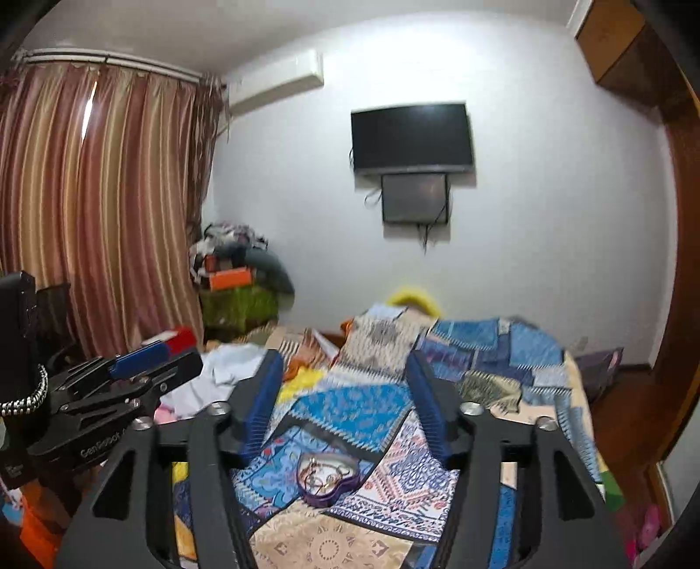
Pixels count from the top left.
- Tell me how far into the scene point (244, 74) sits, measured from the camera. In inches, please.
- around 64.3 inches
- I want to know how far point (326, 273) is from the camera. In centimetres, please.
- around 187.3 centimetres
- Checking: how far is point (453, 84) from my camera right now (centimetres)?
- around 121.2 centimetres
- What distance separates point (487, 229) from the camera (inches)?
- around 54.4 inches
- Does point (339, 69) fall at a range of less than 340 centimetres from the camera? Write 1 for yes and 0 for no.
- 1
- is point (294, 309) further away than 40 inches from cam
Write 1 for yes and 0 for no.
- 1
